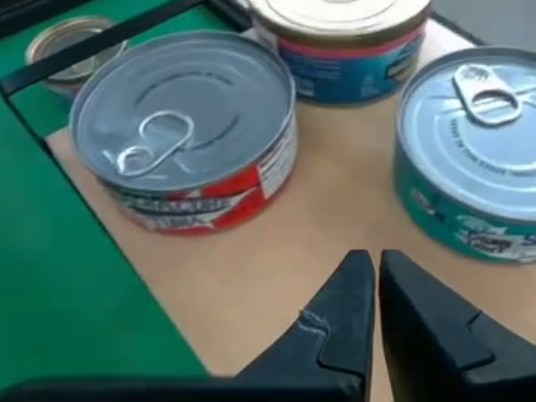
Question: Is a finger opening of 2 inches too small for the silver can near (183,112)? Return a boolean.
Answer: True

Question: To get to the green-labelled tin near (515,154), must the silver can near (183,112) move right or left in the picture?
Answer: Right.

